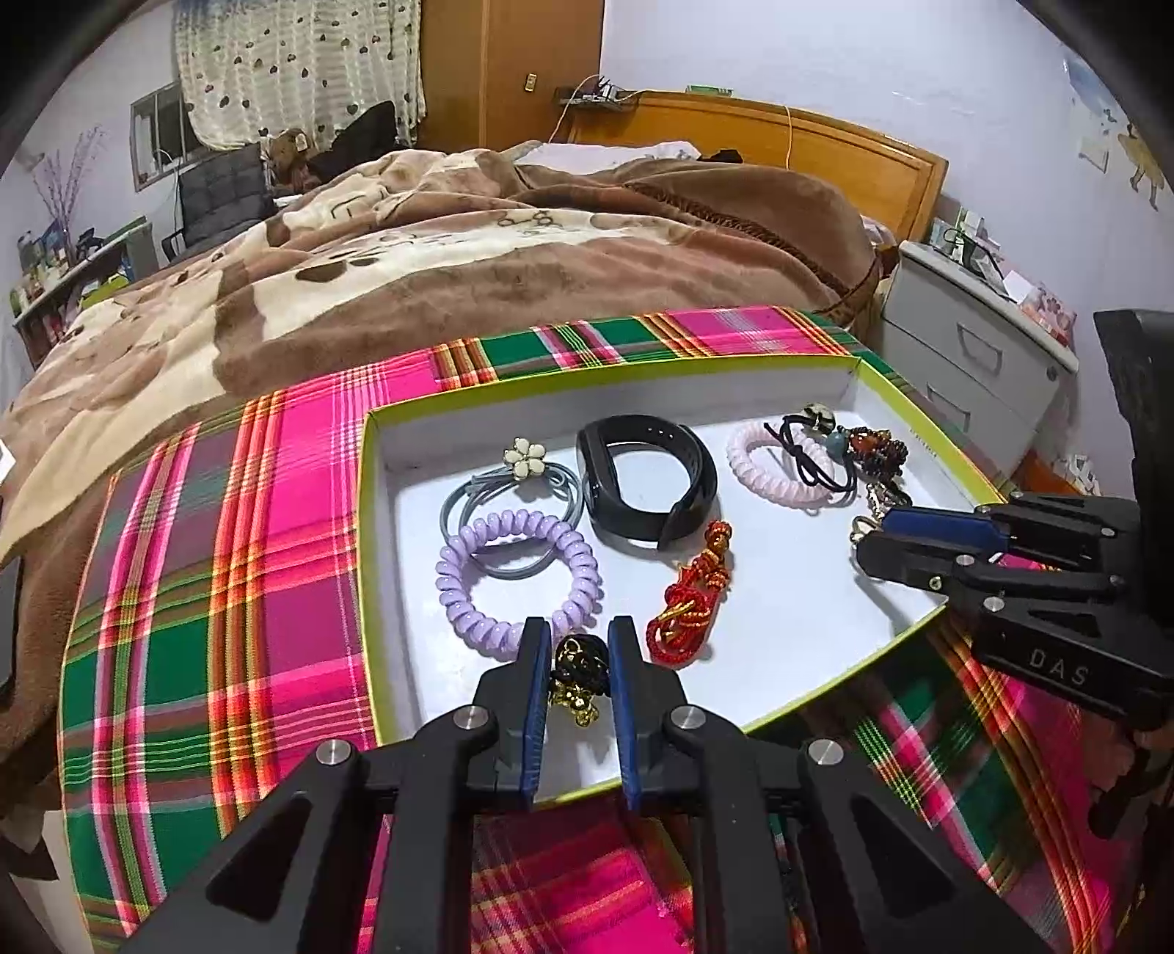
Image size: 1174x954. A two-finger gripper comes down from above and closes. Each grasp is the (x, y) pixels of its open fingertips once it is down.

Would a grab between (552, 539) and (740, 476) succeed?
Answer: Yes

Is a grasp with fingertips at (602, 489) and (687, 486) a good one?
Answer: No

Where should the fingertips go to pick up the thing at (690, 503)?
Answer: [[549, 500], [730, 478]]

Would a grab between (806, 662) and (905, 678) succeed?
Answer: No

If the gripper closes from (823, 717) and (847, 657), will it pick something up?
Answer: No

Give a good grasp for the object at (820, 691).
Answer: [[819, 655], [853, 717]]

